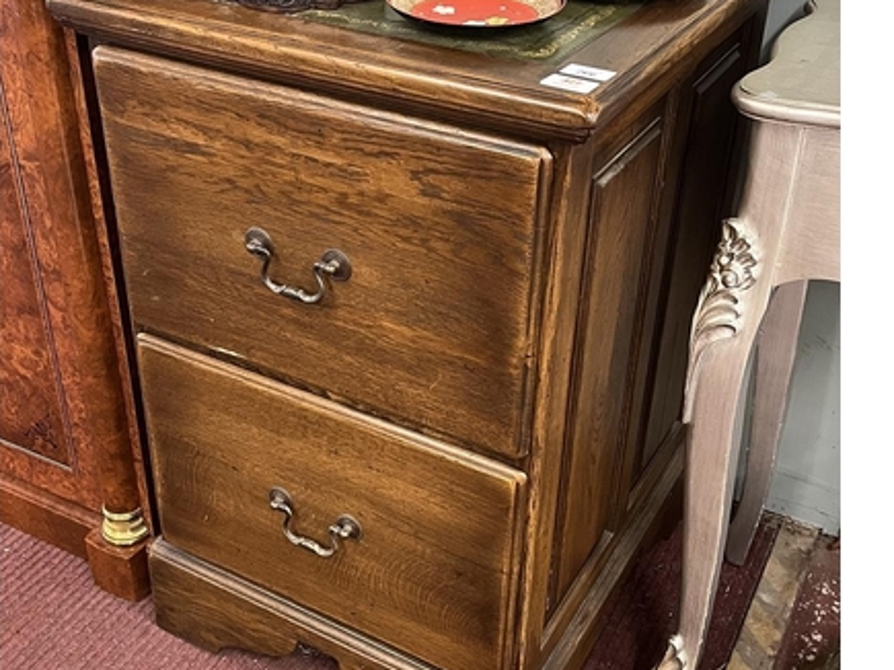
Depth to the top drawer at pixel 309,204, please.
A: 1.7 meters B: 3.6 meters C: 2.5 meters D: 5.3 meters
A

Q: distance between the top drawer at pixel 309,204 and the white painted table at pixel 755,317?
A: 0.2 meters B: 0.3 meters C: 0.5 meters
C

